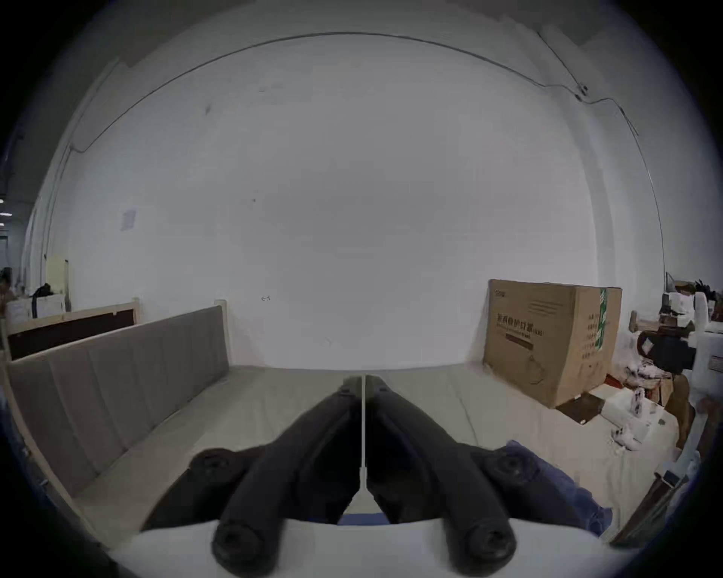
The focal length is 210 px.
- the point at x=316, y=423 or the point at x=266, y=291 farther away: point at x=266, y=291
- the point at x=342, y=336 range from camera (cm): 111.0
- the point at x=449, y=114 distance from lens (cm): 102.9
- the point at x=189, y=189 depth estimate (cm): 100.6
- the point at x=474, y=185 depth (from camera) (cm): 107.6
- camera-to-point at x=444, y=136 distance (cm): 104.5
